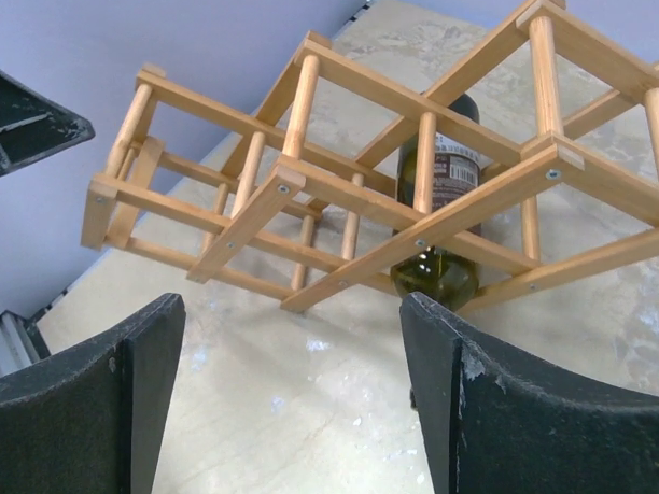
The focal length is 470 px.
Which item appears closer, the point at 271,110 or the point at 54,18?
the point at 271,110

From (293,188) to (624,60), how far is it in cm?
21.8

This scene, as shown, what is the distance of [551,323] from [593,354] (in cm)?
4.0

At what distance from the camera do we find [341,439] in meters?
0.43

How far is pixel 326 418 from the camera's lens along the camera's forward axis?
443mm

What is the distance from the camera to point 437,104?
36.4 centimetres

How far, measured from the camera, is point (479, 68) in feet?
1.09

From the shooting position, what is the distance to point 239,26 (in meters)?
0.65

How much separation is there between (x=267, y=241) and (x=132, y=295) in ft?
0.98

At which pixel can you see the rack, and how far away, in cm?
[477,202], 27.7 cm

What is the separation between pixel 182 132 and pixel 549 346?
0.54 metres

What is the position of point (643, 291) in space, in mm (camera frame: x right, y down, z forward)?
(272, 39, 422)

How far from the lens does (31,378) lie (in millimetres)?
78

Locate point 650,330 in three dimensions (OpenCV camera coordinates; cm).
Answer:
(26.8, 7.0, 40.6)

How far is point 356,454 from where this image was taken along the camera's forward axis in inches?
16.55

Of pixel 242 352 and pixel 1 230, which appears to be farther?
pixel 1 230

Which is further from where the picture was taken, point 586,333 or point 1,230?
point 1,230

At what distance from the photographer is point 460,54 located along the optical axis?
621 mm
